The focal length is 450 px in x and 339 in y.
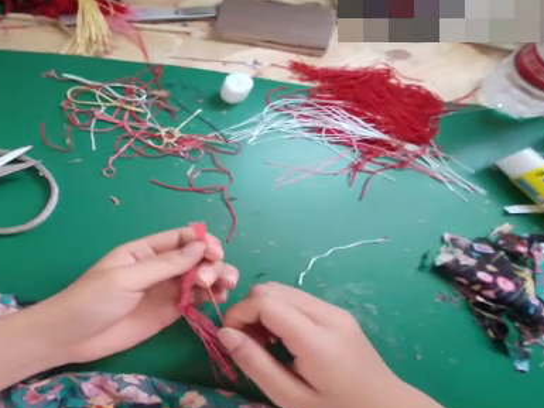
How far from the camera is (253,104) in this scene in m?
0.368

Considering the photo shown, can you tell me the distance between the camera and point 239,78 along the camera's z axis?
0.349 metres

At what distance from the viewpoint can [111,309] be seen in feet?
0.720

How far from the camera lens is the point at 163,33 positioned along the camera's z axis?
0.376 meters

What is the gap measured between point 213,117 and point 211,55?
0.253 feet

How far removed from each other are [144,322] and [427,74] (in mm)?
343

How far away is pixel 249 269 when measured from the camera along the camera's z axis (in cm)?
30.9

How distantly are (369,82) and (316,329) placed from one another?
0.264 metres

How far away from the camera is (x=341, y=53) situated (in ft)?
1.360

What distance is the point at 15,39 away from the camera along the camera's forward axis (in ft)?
1.105

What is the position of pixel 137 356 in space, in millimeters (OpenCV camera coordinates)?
(-82, 126, 257)

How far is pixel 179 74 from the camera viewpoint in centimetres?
35.8

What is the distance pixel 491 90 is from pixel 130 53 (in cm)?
28.0

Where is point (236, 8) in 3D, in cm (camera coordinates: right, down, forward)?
(-3.5, -20.4, 39.1)

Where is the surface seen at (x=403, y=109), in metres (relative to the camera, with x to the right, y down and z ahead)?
(0.087, -0.088, 0.387)

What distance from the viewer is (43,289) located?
10.23 inches
